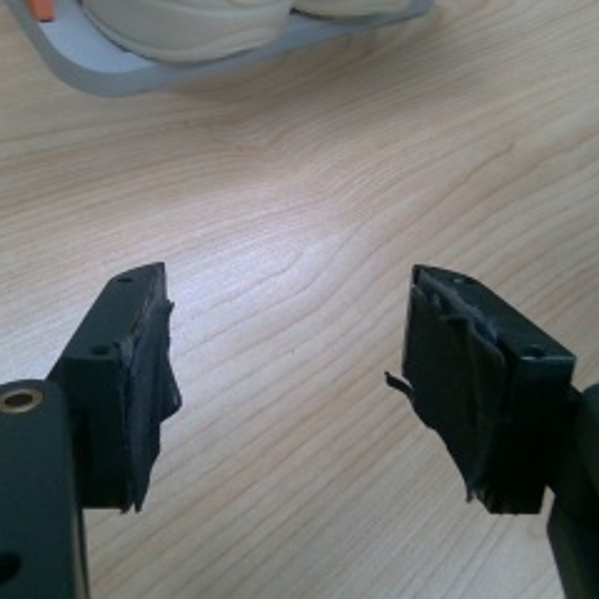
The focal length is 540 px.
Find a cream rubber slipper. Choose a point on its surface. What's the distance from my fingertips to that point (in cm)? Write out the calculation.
Where the fingertips would meet: pixel (283, 309), depth ≈ 11.2 cm
Cream rubber slipper: pixel (170, 31), depth ≈ 20.0 cm
Forward = object depth - fingertip depth = 20.0 - 11.2 = 8.8 cm
Right of the fingertips ≈ -3.4 cm
Down from the fingertips ≈ -10.2 cm
Distance = √(forward² + right² + down²) = √(8.8² + (-3.4)² + (-10.2)²) = 13.9 cm
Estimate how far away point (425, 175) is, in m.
0.252
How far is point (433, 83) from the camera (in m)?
0.285
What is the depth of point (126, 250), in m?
0.185
